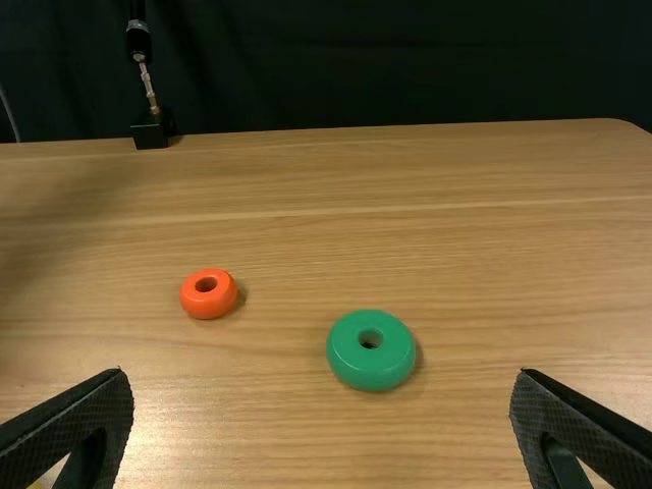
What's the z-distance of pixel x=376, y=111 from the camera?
approx. 68.9 cm
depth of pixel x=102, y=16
approx. 60.5 cm
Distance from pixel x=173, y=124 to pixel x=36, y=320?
approx. 38.9 cm
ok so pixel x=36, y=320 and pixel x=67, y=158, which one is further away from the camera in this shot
pixel x=67, y=158
